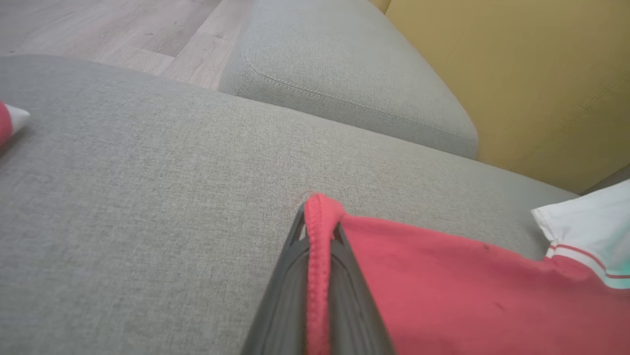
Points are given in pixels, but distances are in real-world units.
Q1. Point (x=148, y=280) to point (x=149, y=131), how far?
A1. Approximately 119 millimetres.

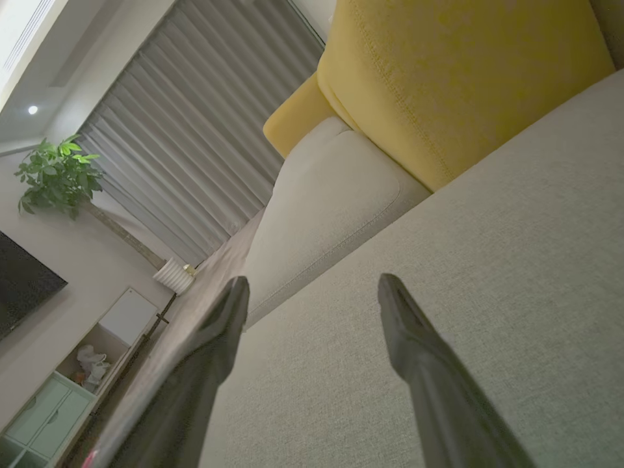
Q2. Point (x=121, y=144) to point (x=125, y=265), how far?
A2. Approximately 1469 millimetres.

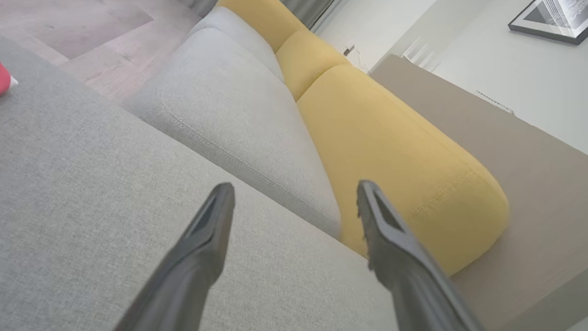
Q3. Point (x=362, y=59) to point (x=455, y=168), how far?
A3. Approximately 1574 millimetres.

